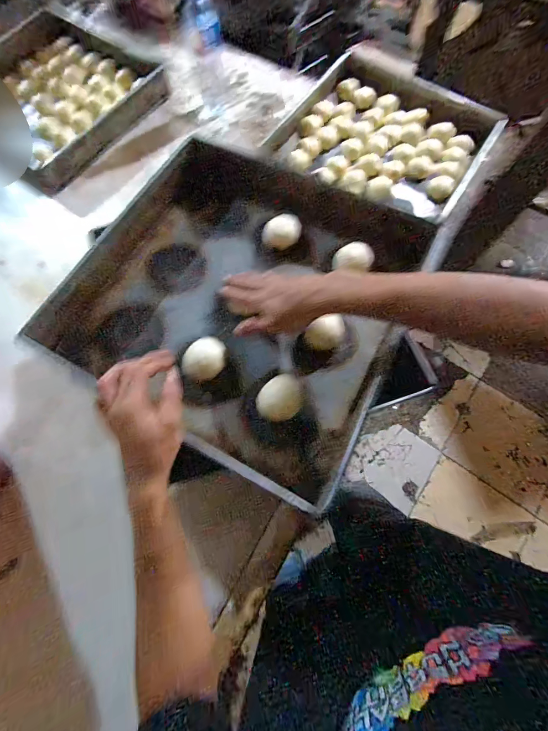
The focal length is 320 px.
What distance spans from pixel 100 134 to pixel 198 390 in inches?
29.24

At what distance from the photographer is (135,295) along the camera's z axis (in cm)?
42.8

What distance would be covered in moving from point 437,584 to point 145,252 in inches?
21.35

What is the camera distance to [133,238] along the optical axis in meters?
0.427

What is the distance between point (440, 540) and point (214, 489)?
30.6 centimetres

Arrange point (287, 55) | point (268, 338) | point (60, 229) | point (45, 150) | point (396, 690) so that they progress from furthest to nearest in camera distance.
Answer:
point (287, 55), point (45, 150), point (60, 229), point (268, 338), point (396, 690)

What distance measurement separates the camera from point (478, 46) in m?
1.252

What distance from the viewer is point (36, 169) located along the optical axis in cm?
64.9

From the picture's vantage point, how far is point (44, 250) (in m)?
0.618

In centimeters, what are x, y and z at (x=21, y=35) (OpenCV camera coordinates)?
(-65.4, -85.3, 73.7)

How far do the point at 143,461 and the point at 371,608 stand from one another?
0.317 metres

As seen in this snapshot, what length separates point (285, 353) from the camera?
428 millimetres

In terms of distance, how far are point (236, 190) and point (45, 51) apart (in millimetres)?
849

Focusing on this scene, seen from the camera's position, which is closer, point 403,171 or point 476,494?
point 403,171

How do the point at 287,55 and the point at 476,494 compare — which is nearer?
the point at 287,55

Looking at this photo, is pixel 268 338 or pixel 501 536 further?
pixel 501 536

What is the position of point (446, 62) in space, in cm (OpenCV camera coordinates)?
(76.9, -136.3, 138.2)

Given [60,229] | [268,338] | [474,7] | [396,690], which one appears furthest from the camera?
[474,7]

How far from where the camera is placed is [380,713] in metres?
0.238

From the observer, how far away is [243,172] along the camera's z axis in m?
0.471

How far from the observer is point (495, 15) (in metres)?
1.147

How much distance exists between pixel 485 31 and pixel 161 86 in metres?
1.346

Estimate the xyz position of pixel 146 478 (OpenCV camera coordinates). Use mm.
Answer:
(-127, 112, 316)
